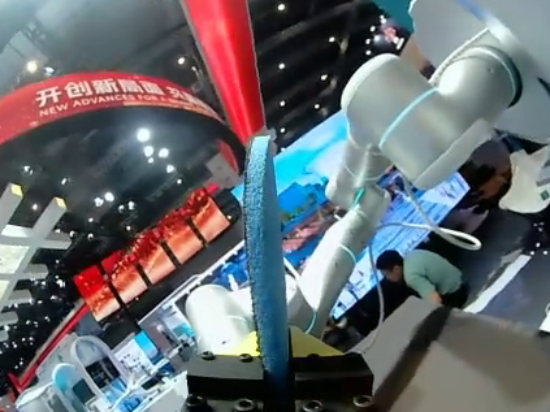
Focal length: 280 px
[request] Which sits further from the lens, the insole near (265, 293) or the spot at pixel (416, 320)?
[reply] The spot at pixel (416, 320)
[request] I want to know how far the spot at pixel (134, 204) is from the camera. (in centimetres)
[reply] 667.3 centimetres
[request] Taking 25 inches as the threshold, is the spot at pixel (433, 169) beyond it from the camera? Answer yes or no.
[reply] No
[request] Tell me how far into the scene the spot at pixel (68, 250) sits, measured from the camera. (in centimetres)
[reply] 569.4 centimetres
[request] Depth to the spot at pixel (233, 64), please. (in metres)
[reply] 4.712 metres
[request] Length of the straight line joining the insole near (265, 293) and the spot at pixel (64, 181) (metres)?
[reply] 6.330 metres
